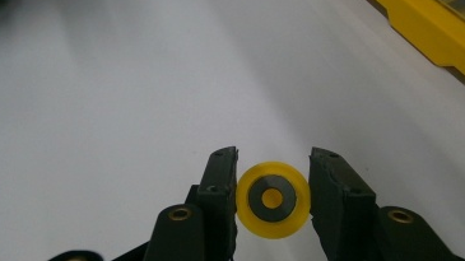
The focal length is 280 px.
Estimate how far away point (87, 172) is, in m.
0.182
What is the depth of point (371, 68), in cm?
19.4
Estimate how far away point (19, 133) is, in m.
0.204
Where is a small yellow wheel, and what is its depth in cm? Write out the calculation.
Location: (273, 189)
Endpoints: (273, 162), (273, 238)
Size in the image = 238 - 162 = 76 px
True size ≈ 2.4 cm
Depth = focal length × true size / size in the image = 280 × 2.4 / 76 = 8.8 cm
